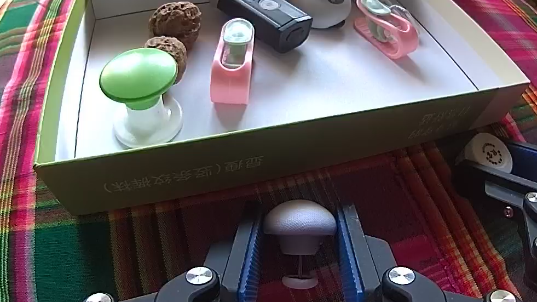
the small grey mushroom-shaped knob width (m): 0.019
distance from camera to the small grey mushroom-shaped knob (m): 0.106
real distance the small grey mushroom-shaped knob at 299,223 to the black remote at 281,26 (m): 0.109
